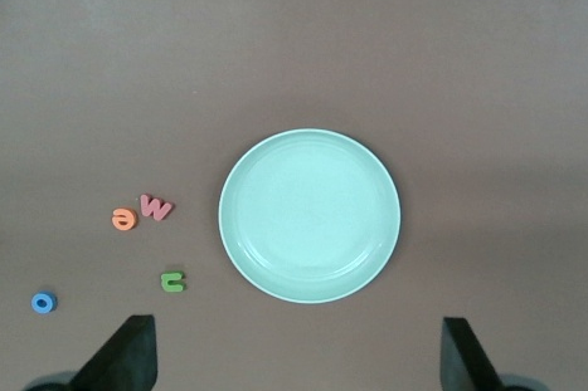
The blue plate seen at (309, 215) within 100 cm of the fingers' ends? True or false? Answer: true
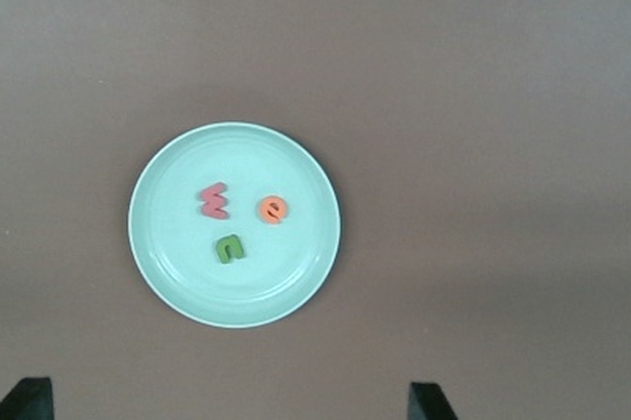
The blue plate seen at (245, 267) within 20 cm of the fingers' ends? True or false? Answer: false
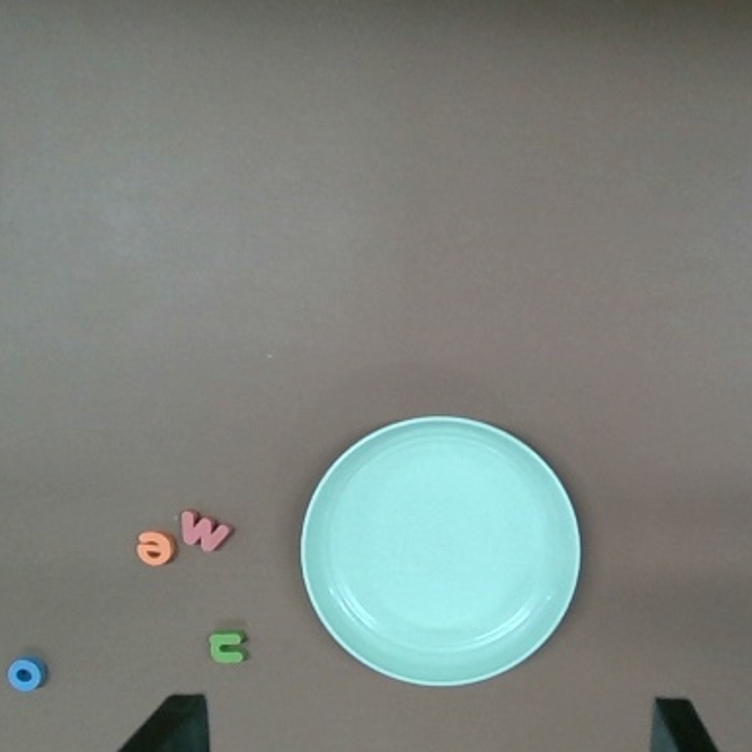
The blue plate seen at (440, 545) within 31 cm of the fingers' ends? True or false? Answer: false
